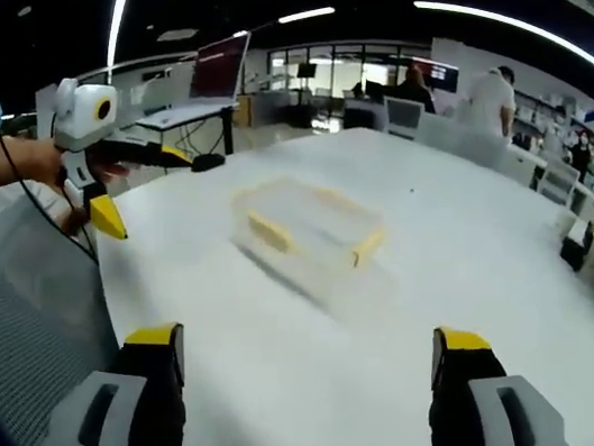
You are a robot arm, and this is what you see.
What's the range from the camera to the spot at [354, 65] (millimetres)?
4428 millimetres
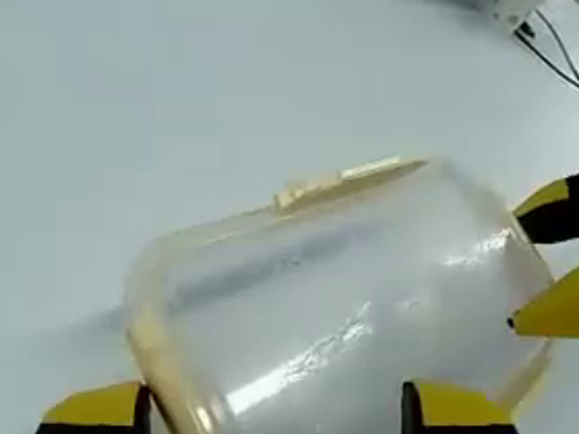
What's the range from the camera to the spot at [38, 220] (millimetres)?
184 millimetres
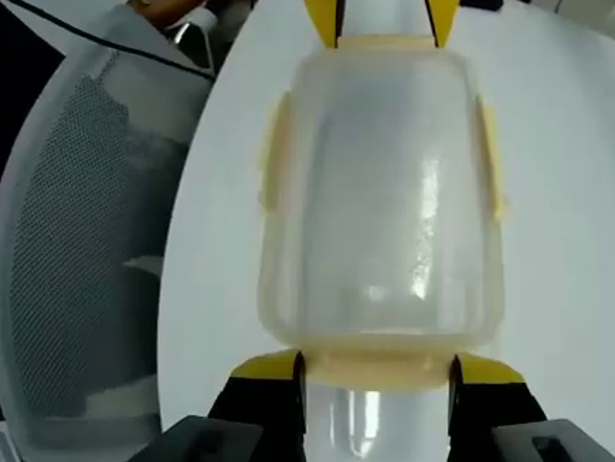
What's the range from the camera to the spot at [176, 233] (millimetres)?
281 millimetres
